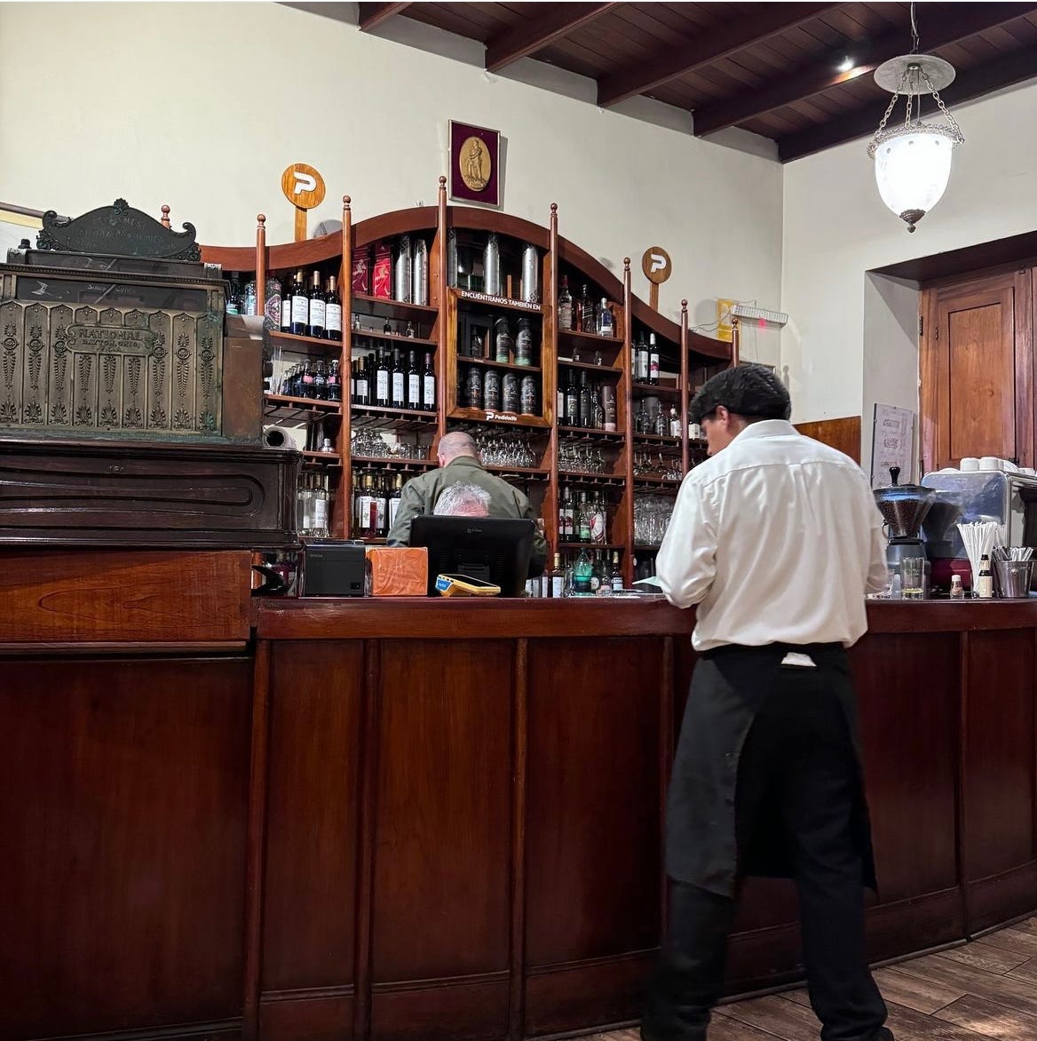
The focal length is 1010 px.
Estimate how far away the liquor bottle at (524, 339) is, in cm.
551.6
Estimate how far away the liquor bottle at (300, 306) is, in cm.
485.2
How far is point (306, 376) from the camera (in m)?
4.879
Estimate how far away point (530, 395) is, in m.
5.531
